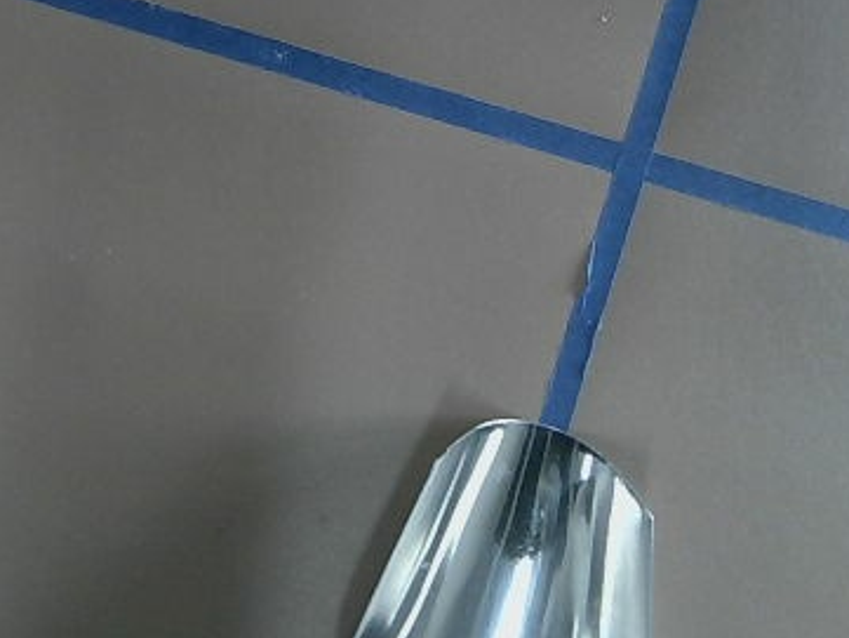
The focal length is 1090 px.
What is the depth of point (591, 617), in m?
0.33
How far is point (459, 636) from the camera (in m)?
0.33
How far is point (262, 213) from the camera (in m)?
0.35
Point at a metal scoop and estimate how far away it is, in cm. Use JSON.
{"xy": [504, 629], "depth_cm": 32.7}
